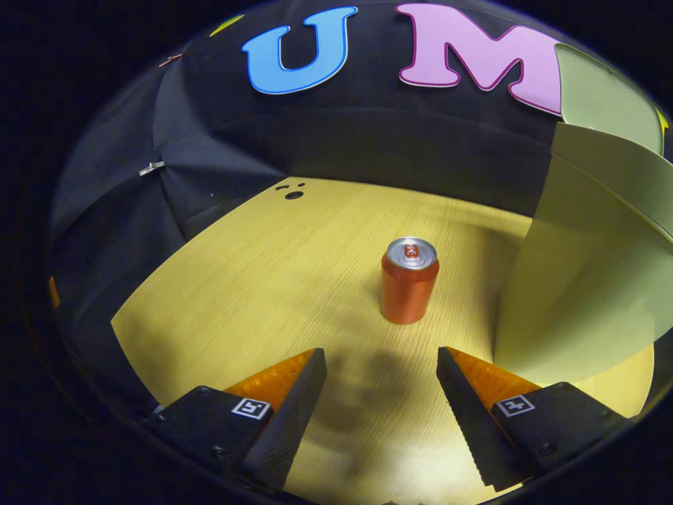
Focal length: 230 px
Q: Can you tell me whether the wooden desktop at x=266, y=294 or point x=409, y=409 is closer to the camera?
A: point x=409, y=409
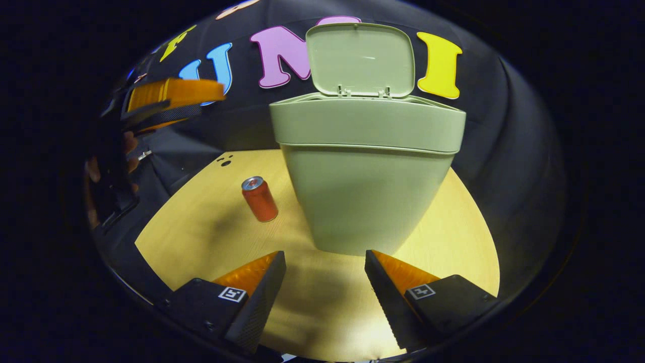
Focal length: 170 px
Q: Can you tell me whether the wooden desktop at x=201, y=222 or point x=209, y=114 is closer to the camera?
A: the wooden desktop at x=201, y=222
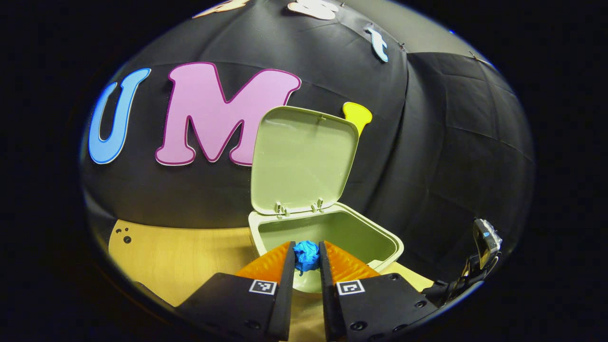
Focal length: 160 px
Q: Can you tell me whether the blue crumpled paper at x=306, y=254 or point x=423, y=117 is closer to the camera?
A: the blue crumpled paper at x=306, y=254
